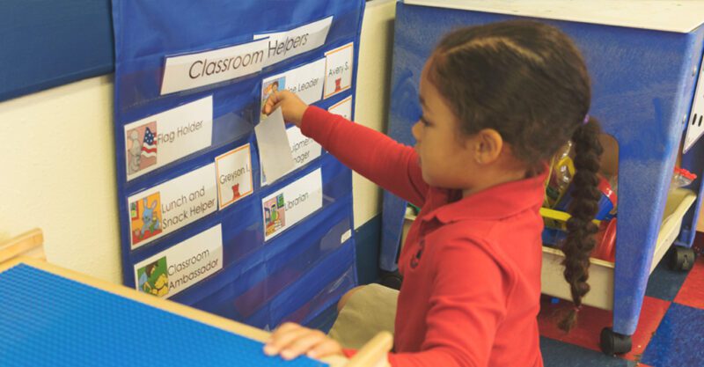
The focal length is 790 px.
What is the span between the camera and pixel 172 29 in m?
1.15

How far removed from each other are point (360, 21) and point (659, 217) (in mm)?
768

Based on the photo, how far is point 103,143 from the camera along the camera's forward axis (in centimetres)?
113

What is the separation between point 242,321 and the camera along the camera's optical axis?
151cm

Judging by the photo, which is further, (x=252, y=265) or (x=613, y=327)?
(x=613, y=327)

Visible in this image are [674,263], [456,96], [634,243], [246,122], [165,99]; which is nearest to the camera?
[456,96]

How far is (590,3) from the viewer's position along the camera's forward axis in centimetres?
180

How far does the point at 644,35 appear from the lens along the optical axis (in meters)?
1.54

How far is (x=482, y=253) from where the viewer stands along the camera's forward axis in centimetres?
93

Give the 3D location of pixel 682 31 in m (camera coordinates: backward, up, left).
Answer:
(-1.50, 0.29, -0.63)

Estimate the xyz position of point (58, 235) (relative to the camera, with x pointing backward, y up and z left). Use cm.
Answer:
(-110, -7, 41)

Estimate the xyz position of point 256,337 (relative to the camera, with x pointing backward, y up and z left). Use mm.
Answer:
(-776, -151, 94)

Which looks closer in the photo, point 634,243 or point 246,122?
point 246,122

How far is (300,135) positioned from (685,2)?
3.31ft

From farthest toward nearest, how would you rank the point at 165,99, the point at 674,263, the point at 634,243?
the point at 674,263, the point at 634,243, the point at 165,99

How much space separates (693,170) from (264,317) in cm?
136

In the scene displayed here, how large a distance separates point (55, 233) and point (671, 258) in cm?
183

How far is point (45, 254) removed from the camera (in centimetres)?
105

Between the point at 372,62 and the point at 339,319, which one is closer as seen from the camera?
the point at 339,319

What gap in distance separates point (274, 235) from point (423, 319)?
60 centimetres

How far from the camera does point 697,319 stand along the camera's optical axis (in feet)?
6.72

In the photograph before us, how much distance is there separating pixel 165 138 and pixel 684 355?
1348 mm

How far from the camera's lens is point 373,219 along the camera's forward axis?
198cm
